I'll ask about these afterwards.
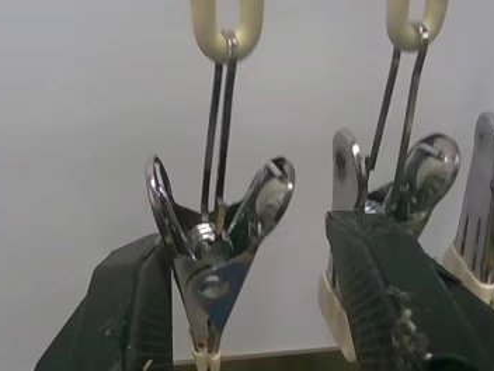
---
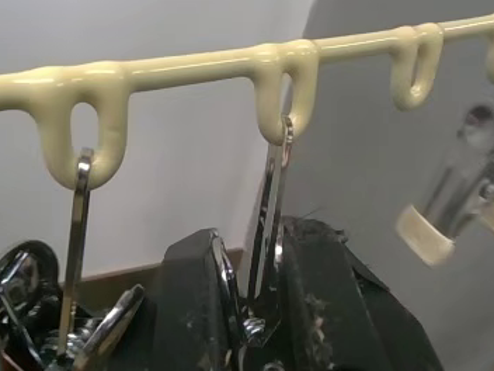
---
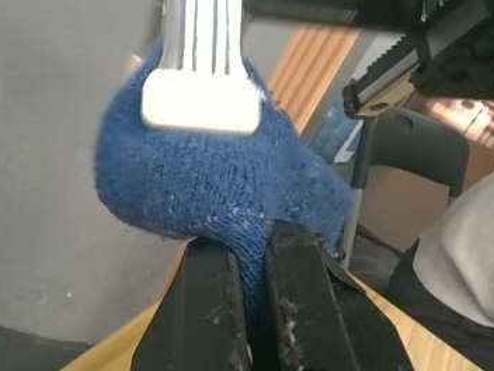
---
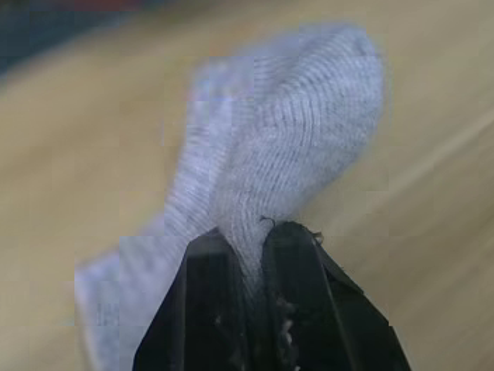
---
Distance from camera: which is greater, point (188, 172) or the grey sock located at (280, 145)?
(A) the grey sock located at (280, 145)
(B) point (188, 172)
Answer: (B)
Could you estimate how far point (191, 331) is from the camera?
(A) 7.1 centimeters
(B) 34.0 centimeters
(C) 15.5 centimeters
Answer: (A)
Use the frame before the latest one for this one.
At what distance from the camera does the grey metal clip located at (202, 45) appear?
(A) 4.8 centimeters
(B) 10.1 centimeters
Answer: (B)
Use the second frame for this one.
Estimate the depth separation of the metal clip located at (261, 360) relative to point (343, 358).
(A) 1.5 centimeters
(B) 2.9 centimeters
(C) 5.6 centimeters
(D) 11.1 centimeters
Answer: (B)
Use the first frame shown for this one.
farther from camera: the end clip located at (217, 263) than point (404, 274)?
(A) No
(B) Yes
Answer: (B)
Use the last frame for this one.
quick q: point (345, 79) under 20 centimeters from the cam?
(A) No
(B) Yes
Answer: (B)
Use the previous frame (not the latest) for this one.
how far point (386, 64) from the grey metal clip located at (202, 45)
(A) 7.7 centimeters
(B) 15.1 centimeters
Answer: (A)
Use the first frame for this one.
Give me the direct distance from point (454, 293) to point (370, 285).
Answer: 1.1 centimeters
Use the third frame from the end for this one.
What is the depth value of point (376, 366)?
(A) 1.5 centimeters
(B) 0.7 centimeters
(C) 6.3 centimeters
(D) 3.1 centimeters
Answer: (C)
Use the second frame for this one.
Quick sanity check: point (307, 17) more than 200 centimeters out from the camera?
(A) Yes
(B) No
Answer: (B)
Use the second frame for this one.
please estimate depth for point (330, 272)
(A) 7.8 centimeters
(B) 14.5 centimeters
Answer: (A)
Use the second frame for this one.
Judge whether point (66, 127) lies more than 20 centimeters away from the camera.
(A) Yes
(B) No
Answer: (B)
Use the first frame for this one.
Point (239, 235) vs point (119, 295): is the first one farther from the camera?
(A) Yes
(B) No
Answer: (A)
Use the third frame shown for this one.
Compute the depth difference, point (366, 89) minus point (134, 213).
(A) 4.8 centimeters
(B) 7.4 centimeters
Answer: (B)
